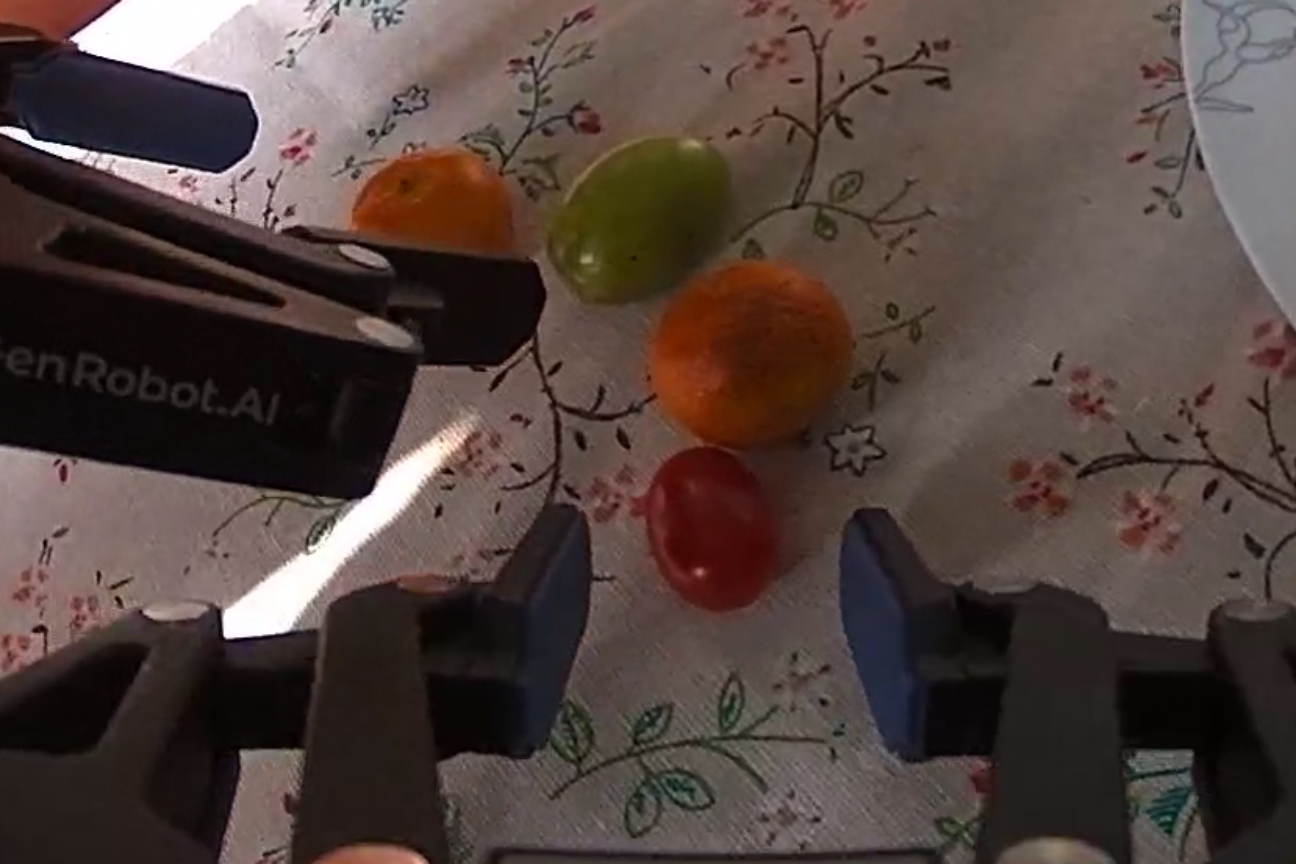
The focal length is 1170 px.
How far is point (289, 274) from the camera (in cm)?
13.2
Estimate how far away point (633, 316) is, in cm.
21.0
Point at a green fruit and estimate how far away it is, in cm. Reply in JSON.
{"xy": [651, 207], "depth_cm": 19.9}
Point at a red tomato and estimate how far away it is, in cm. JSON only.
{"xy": [712, 531], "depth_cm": 16.7}
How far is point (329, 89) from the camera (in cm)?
27.4
